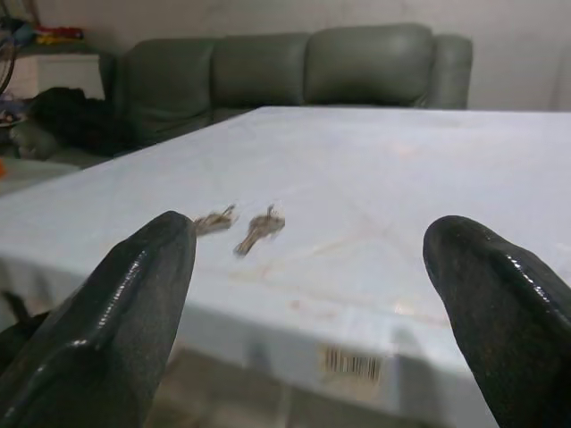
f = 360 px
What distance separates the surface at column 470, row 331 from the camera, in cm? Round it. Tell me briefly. Around 8 centimetres.
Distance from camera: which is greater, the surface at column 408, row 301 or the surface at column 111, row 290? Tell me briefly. the surface at column 408, row 301
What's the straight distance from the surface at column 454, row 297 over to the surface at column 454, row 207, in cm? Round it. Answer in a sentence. I'd say 26 centimetres.
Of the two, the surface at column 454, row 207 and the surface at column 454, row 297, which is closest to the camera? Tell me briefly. Looks like the surface at column 454, row 297.
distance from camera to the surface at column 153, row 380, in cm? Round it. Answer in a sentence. It's about 7 centimetres away.
